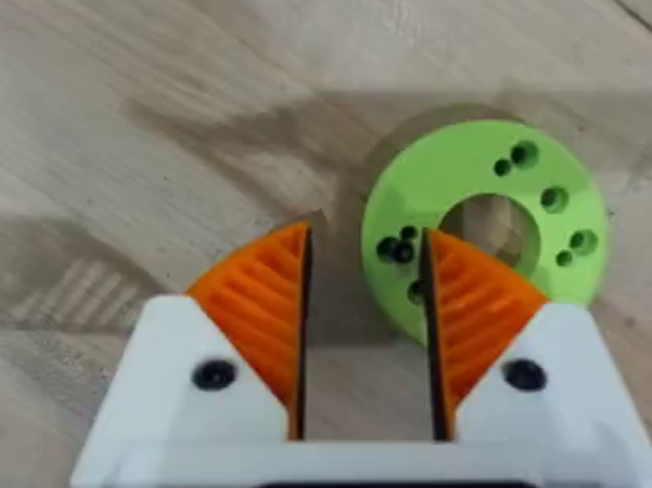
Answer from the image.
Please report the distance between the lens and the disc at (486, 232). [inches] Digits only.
8.8

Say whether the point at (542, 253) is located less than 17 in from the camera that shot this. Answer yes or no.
Yes

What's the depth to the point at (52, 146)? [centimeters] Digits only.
22.3

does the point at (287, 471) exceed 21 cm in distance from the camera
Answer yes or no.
No

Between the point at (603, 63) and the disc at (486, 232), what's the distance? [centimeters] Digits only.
7.7

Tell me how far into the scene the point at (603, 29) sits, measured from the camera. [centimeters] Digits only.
21.1

